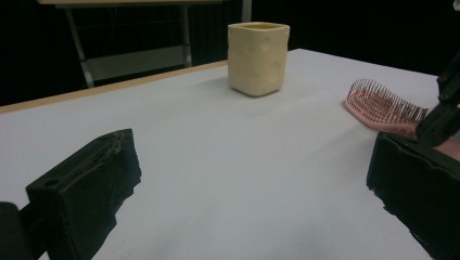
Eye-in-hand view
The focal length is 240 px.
Prompt: If the cup slid into the pink hairbrush, which way would the pink hairbrush get knocked from the camera's view, right or left?
Response: right

Prompt: Copying the photo's arrangement of the cup and the pink hairbrush onto a shelf, which side would the pink hairbrush occupy, left or right?
Response: right

Prompt: If the items were numbered upward starting from the bottom of the picture, which of the cup or the pink hairbrush gets the larger number?
Response: the cup

